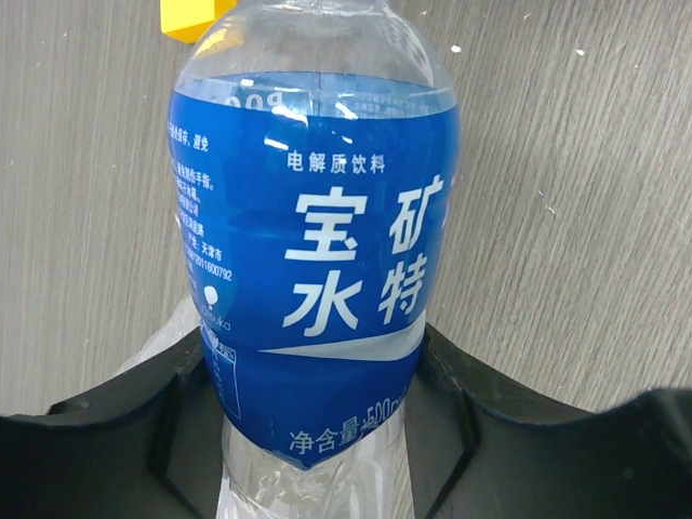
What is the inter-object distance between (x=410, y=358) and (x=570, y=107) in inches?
7.65

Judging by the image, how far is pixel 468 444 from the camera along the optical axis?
0.245 feet

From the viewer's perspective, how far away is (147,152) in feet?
1.239

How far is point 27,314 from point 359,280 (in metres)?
0.538

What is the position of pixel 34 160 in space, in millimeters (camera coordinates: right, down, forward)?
(-315, -100, 453)

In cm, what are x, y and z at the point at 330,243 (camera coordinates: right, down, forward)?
(-0.3, -0.3, 7.7)

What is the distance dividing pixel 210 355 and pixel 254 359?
0.015m

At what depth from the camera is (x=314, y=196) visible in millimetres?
74

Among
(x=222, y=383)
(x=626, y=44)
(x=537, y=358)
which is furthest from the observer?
(x=537, y=358)

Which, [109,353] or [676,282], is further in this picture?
[109,353]

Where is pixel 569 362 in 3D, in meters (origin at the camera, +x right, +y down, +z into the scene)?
(0.117, 0.054, 0.251)

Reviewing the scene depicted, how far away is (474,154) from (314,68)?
8.02 inches

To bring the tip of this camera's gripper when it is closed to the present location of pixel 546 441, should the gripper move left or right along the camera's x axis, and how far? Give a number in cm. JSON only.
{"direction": "right", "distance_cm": 3.2}

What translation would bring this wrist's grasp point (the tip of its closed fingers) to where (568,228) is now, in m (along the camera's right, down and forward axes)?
(0.124, -0.034, 0.095)

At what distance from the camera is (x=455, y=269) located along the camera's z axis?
27.2 centimetres

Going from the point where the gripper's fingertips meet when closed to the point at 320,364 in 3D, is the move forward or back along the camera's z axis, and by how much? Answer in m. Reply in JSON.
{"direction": "back", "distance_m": 0.062}

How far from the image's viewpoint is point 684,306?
22.5 centimetres

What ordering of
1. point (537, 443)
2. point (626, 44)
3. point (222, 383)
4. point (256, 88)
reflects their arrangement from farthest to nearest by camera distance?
point (626, 44) > point (222, 383) > point (256, 88) > point (537, 443)

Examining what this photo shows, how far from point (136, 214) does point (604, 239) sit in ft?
1.135

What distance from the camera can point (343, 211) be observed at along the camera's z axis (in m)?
0.075

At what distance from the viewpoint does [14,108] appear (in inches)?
18.09

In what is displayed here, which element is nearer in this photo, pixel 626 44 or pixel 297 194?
pixel 297 194

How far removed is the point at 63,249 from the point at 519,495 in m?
0.490

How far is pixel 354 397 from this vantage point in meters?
0.092

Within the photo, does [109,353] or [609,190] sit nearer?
[609,190]

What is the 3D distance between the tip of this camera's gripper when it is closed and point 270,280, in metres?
0.072

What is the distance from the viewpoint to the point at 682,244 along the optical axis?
22.4cm
